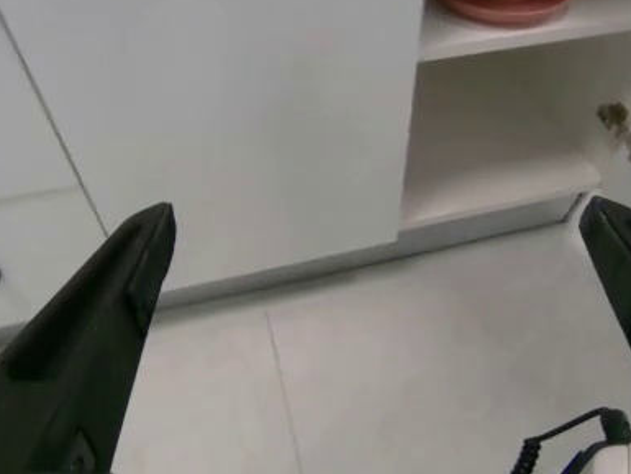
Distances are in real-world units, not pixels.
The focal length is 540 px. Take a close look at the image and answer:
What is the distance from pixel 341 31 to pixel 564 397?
579 millimetres

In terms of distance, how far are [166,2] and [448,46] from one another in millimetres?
316

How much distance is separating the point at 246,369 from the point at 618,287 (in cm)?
73.0

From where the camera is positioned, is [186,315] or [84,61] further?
[186,315]

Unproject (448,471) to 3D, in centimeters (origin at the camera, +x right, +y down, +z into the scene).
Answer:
(17.5, 30.6, 68.5)

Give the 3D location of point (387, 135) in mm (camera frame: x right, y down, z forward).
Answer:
(93, -125, 674)

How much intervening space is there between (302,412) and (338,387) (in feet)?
0.20

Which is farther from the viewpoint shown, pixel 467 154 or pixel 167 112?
pixel 467 154

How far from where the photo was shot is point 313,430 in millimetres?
733

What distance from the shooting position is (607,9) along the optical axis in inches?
26.80

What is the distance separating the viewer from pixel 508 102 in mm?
1009

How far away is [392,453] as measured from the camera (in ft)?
2.32

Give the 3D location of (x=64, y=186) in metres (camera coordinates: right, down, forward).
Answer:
(-0.273, -0.055, 0.615)

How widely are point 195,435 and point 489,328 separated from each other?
45.9 cm

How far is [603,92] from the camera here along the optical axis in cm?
82.8

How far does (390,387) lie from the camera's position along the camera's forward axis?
30.25 inches

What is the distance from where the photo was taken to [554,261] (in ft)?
2.97

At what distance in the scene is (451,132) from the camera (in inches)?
37.85

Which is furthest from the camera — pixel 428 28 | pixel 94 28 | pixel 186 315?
pixel 186 315

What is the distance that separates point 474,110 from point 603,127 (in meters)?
0.23

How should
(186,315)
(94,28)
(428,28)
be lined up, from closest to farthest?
(94,28) → (428,28) → (186,315)

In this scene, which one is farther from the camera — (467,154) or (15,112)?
(467,154)

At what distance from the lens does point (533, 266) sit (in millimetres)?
899
